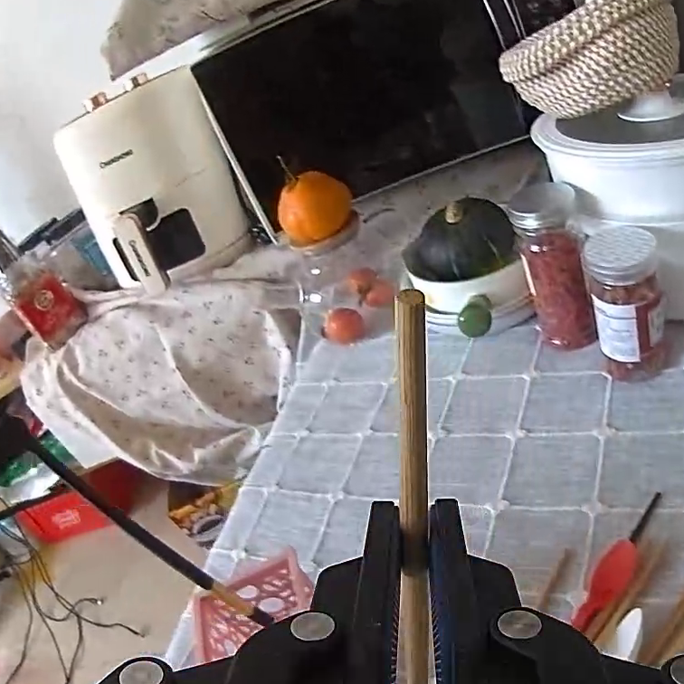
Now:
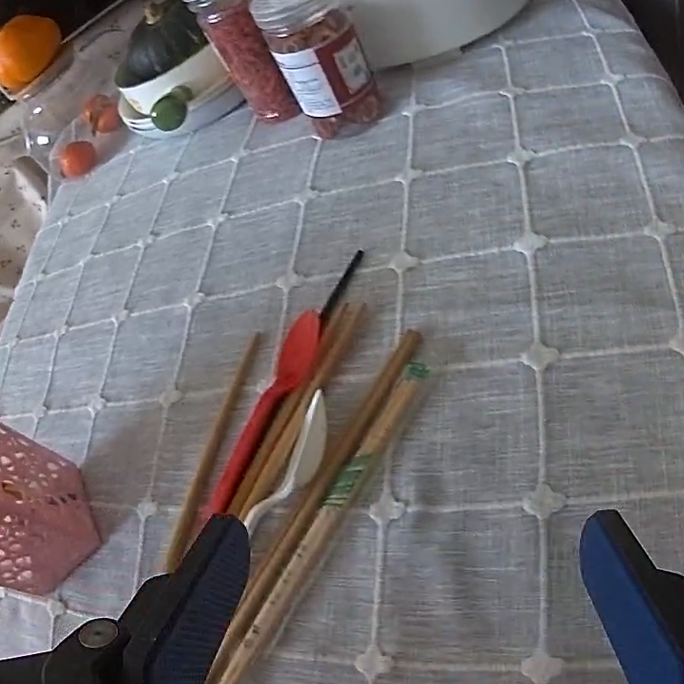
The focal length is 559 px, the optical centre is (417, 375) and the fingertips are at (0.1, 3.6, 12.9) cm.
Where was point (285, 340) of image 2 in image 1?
[597, 561]
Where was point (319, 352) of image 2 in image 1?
[632, 577]
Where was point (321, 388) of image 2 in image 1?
[636, 608]
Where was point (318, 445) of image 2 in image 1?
[633, 653]
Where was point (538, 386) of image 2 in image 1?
out of view
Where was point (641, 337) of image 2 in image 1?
out of view
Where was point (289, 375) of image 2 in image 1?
[605, 592]
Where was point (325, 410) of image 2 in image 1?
[640, 625]
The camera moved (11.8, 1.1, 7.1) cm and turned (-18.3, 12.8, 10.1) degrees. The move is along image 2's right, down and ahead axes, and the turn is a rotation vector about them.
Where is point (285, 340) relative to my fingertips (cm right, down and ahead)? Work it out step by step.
Match in image 1: (597, 561)
Lens distortion: too large to triangulate
Depth by eye ≈ 29.3 cm
Right of the camera ≈ -7.1 cm
Down from the camera ≈ -1.9 cm
Offset = (right, down, depth) - fingertips = (-7.1, -1.9, 29.3) - (0.1, 3.6, 12.9) = (-7.2, -5.5, 16.4) cm
Between the fingers? no
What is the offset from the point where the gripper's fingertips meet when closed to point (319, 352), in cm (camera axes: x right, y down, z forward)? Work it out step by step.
Match in image 1: (632, 577)
Lens distortion: too large to triangulate
Depth by eye ≈ 28.4 cm
Right of the camera = (x - centre x) * depth / focal length = (319 - 417) * 28.4 / 559 = -5.0 cm
Down from the camera = (y - centre y) * depth / focal length = (352 - 375) * 28.4 / 559 = -1.2 cm
Offset = (right, down, depth) - fingertips = (-5.0, -1.2, 28.4) - (0.1, 3.6, 12.9) = (-5.1, -4.8, 15.5) cm
Between the fingers? no
